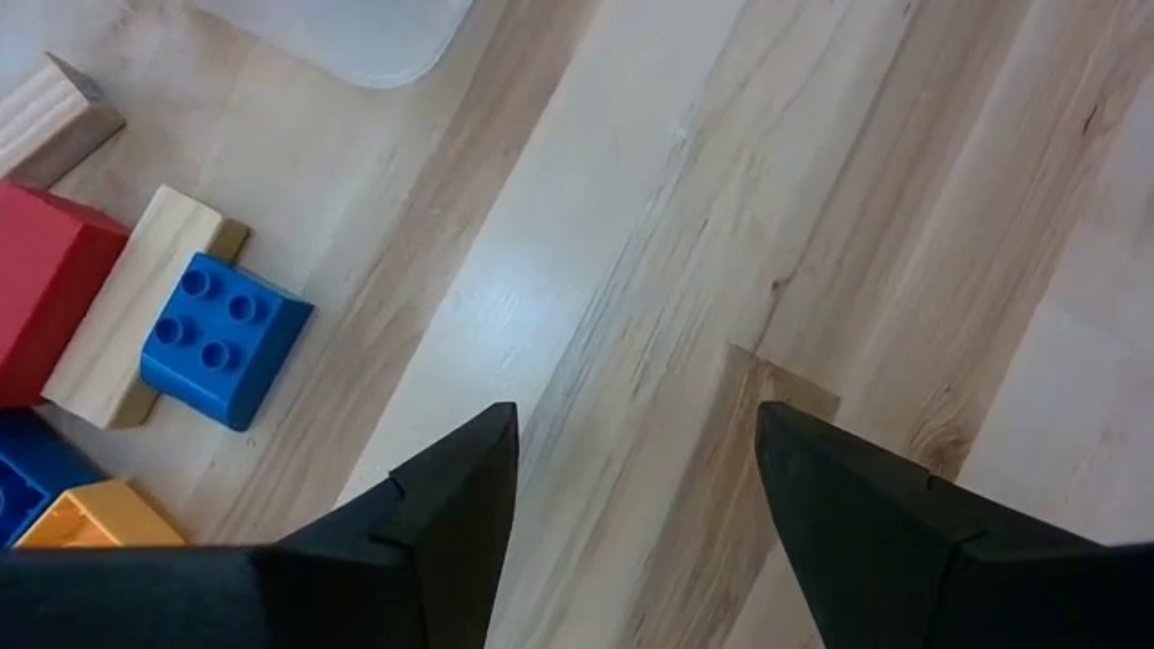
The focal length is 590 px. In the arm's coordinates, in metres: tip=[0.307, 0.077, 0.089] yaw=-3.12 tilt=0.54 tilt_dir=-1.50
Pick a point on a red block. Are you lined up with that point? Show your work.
Red block: pixel (62, 242)
Where the gripper would land: (622, 436)
Offset right in the picture ≈ -0.162 m
Offset up in the picture ≈ 0.055 m
Picture right, in the arm's axes = (cos(yaw), sin(yaw)) = (cos(-3.12), sin(-3.12)) = (-1.000, -0.022)
Picture up, in the arm's axes = (-sin(yaw), cos(yaw)) = (0.022, -1.000)
Move = offset right * picture right + offset up * picture up = -0.162 * (-1.000, -0.022) + 0.055 * (0.022, -1.000) = (0.163, -0.051) m
Goal = tip + move = (0.307, 0.077) + (0.163, -0.051) = (0.470, 0.026) m
Distance to move = sqrt(0.163^2 + (-0.051)^2) = 0.171 m
Lined up (within 0.02 m)? 0.171 >= 0.02, so no
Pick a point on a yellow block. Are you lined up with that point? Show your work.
Yellow block: pixel (98, 516)
Where the gripper would land: (622, 436)
Offset right in the picture ≈ -0.154 m
Offset up in the picture ≈ -0.024 m
Picture right, in the arm's axes = (cos(yaw), sin(yaw)) = (cos(-3.12), sin(-3.12)) = (-1.000, -0.022)
Picture up, in the arm's axes = (-sin(yaw), cos(yaw)) = (0.022, -1.000)
Move = offset right * picture right + offset up * picture up = -0.154 * (-1.000, -0.022) + (-0.024) * (0.022, -1.000) = (0.153, 0.027) m
Goal = tip + move = (0.307, 0.077) + (0.153, 0.027) = (0.460, 0.104) m
Distance to move = sqrt(0.153^2 + 0.027^2) = 0.155 m
Lined up (within 0.02 m)? 0.155 >= 0.02, so no
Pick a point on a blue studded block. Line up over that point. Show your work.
Blue studded block: pixel (219, 345)
Where the gripper would land: (622, 436)
Offset right in the picture ≈ -0.120 m
Offset up in the picture ≈ 0.027 m
Picture right, in the arm's axes = (cos(yaw), sin(yaw)) = (cos(-3.12), sin(-3.12)) = (-1.000, -0.022)
Picture up, in the arm's axes = (-sin(yaw), cos(yaw)) = (0.022, -1.000)
Move = offset right * picture right + offset up * picture up = -0.120 * (-1.000, -0.022) + 0.027 * (0.022, -1.000) = (0.121, -0.024) m
Goal = tip + move = (0.307, 0.077) + (0.121, -0.024) = (0.428, 0.053) m
Distance to move = sqrt(0.121^2 + (-0.024)^2) = 0.123 m
Lined up before moving (within 0.02 m)? 0.123 >= 0.02, so no
